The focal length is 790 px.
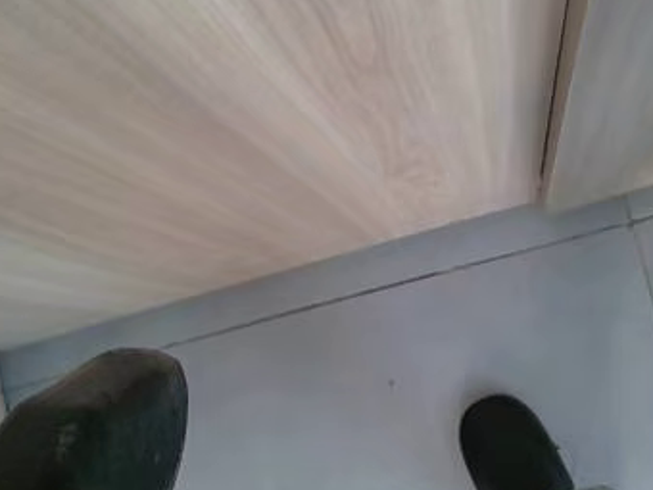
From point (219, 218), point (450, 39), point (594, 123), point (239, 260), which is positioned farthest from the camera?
point (239, 260)

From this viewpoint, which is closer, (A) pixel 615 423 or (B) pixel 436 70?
(B) pixel 436 70

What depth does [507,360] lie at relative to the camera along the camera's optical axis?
2.067 ft

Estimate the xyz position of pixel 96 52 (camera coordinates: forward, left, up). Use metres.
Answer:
(0.239, 0.067, 0.056)

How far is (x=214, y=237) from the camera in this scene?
47.7 cm

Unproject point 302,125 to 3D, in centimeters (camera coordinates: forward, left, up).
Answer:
(33.1, 1.0, 4.9)

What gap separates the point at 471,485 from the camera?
626 millimetres

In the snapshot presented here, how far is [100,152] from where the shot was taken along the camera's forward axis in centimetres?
31.0

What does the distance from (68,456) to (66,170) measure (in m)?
0.269

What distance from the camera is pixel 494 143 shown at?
0.421 metres

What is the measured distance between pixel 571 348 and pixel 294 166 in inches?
13.58

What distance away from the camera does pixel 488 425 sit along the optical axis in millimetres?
605

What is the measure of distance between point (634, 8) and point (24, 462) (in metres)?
0.258

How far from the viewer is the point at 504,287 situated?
0.638 meters

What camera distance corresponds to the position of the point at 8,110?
0.261 meters

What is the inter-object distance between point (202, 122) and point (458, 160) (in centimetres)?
18.2

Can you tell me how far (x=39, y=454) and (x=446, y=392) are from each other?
1.947ft

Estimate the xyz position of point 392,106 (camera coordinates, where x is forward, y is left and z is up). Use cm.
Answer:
(33.3, -2.8, 5.8)

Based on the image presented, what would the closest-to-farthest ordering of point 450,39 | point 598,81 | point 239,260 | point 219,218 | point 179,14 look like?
point 179,14, point 450,39, point 598,81, point 219,218, point 239,260

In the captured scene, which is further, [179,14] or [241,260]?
[241,260]

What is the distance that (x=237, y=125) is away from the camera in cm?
31.5

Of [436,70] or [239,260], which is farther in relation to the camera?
[239,260]

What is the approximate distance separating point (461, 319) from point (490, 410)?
0.259ft
